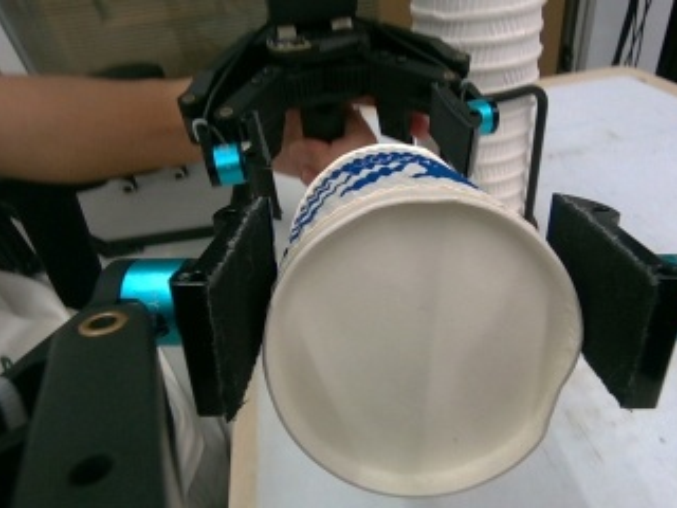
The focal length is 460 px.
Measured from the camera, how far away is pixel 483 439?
0.087 m

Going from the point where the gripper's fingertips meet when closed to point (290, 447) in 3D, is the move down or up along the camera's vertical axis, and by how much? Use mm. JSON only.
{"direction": "down", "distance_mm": 93}

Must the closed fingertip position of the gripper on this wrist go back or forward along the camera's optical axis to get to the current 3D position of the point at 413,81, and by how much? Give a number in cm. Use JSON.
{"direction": "forward", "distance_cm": 9.1}

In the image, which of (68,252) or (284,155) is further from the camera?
(68,252)

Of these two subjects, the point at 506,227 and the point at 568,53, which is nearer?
the point at 506,227

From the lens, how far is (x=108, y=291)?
0.086m

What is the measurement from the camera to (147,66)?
1929mm

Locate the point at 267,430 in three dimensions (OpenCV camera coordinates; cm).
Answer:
(-3.8, 9.6, 25.2)

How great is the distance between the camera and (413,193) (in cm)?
7.3

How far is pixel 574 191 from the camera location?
0.392 m

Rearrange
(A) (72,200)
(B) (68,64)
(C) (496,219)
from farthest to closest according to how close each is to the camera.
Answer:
(B) (68,64), (A) (72,200), (C) (496,219)

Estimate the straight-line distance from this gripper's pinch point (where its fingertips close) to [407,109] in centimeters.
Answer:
12.7

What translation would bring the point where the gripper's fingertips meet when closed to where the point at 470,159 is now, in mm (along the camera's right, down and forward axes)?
(36, -46, 71)

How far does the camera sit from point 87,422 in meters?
0.055

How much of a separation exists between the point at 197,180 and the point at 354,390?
6.554 feet

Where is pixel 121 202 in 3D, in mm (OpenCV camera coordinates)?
(-866, -208, 1911)

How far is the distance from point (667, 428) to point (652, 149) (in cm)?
32.7

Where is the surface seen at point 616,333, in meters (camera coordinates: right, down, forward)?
(0.050, 0.014, 0.078)

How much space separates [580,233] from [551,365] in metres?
0.028

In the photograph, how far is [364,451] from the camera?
0.090 m

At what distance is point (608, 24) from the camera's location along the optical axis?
5.906 ft

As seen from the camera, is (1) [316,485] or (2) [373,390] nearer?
(2) [373,390]

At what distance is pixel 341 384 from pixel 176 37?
2.774m

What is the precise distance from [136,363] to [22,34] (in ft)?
9.731

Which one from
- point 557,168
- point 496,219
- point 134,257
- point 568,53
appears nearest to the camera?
point 496,219

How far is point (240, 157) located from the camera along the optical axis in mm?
168
